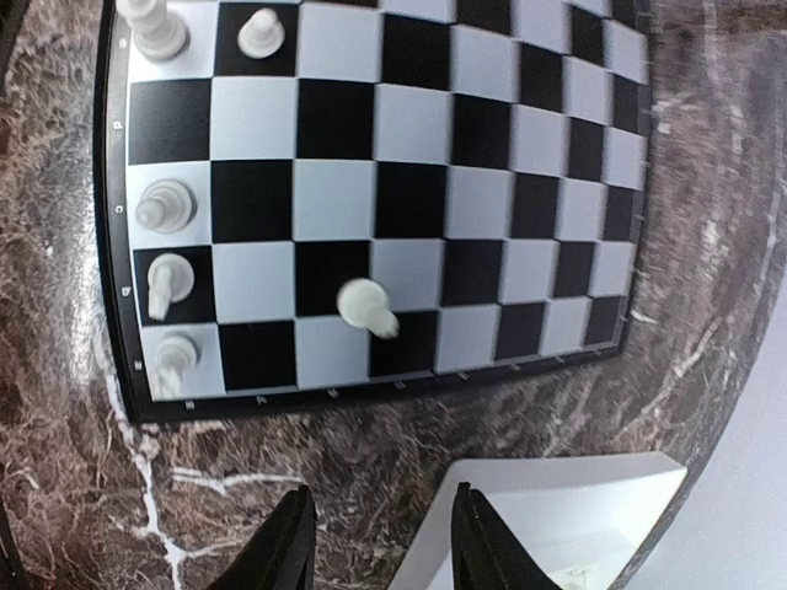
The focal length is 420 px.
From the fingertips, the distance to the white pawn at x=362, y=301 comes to 4 in.
